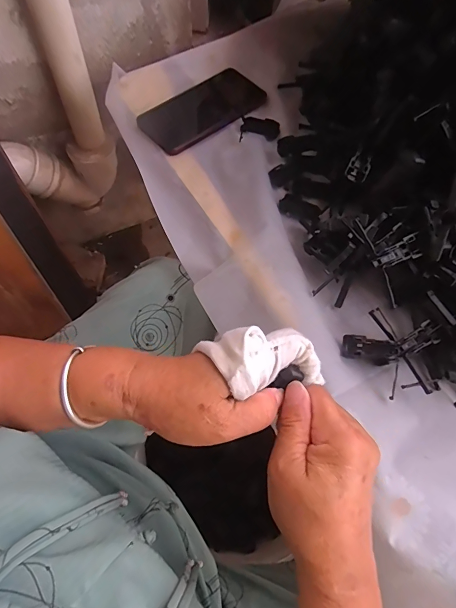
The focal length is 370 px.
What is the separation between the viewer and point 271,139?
0.471m

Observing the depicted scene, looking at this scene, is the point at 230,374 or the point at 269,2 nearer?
the point at 230,374

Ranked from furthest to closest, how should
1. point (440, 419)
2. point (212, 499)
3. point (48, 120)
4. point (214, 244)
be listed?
point (48, 120) > point (212, 499) > point (214, 244) > point (440, 419)

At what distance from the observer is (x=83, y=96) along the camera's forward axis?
566mm

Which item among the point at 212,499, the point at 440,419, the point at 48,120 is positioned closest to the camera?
the point at 440,419

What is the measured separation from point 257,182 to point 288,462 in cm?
30.6

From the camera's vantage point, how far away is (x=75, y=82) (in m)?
0.540

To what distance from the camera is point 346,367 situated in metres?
0.341

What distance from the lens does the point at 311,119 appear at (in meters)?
0.466

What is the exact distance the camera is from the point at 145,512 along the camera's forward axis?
12.99 inches

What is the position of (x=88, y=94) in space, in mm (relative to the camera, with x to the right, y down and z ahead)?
(-211, -317, 569)

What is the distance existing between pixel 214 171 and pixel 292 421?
1.036 feet

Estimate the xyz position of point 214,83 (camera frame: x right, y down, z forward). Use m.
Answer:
(-0.018, -0.294, 0.500)

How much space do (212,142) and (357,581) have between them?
0.447m

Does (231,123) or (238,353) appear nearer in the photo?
(238,353)

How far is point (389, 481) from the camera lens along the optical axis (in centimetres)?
29.4

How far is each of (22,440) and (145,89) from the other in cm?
45.7

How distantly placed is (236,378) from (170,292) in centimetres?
21.8

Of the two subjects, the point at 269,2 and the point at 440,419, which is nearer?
the point at 440,419

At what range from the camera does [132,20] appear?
21.69 inches

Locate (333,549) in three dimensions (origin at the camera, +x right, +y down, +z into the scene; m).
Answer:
(0.059, 0.138, 0.211)

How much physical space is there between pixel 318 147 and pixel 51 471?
420 mm

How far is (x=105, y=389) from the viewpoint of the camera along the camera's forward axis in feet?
0.788
